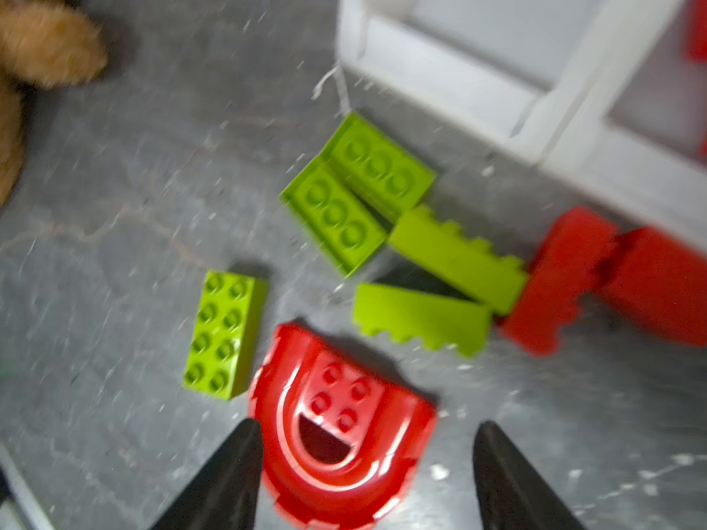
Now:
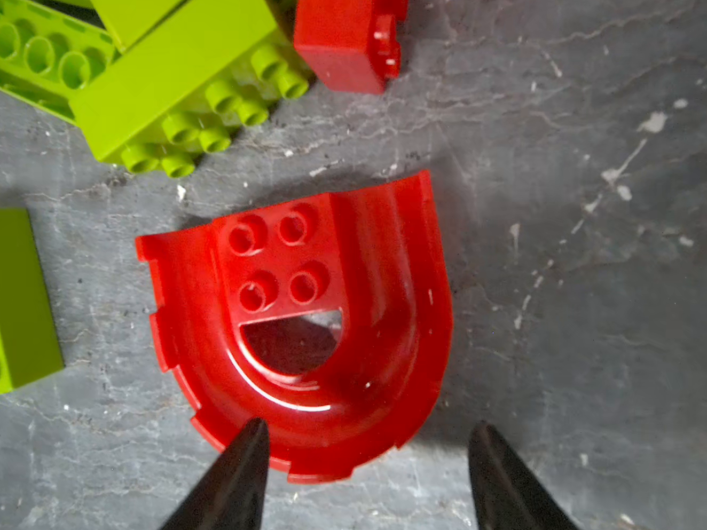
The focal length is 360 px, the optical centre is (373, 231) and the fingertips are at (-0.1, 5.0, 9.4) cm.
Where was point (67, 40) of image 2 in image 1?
[351, 215]
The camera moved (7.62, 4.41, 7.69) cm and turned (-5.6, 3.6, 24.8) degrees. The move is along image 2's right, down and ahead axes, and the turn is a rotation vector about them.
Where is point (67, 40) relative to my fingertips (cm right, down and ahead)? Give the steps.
In image 1: (351, 215)
Lens distortion: small
With the camera's turn undone = (351, 215) rotated by (5.6, -3.6, -24.8) degrees = (316, 196)
Disparity in x = 316 - 67 = 249 px
Pixels from centre = 316 - 373 = -57 px
Depth = (focal length * move right - pixels from centre * move ahead) / disparity = (360 * 7.62 - (-57) * 7.69) / 249 = (2743.2 - (-438.33)) / 249 = 3181.53 / 249 = 12.8 cm
Right of the camera ≈ -10.9 cm
Down from the camera ≈ -6.4 cm
Offset = (right, down, depth) - fingertips = (-10.9, -6.4, 12.8) - (-0.1, 5.0, 9.4) = (-10.8, -11.4, 3.4) cm
If I closed now, would that point be between the fingertips? no
